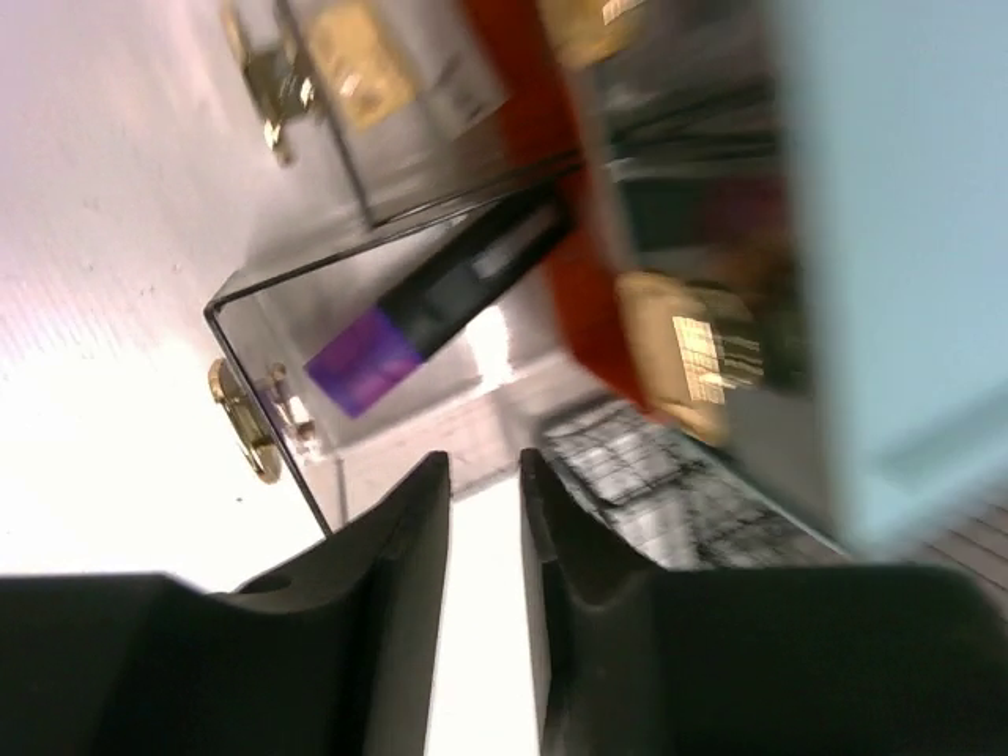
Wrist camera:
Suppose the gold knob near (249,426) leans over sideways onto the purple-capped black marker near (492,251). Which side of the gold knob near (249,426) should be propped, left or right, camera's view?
Right.

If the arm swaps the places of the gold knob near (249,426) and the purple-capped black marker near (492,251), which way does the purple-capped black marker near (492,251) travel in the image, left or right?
Left.

